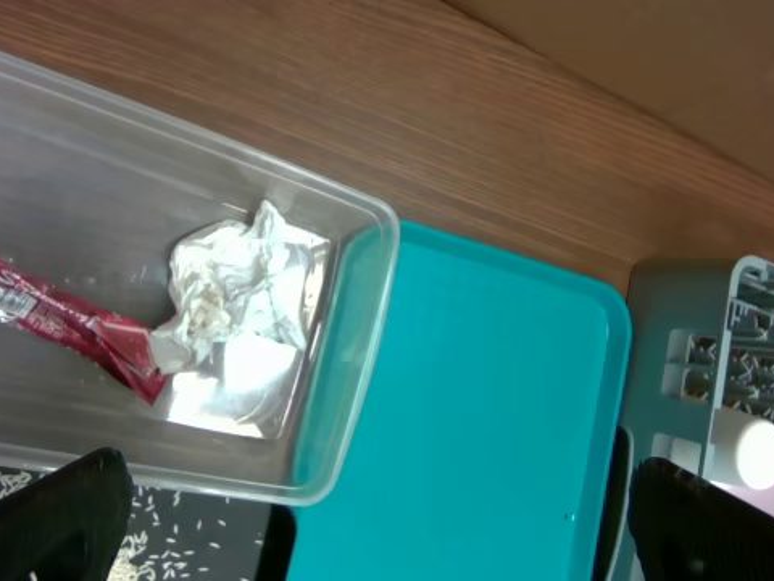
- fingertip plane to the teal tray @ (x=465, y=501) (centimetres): 25.7
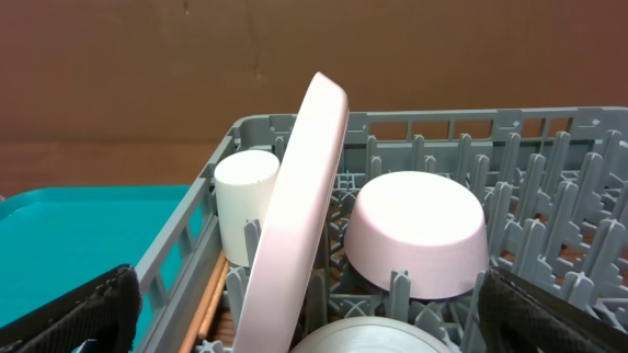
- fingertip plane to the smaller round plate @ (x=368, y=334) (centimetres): 5.2
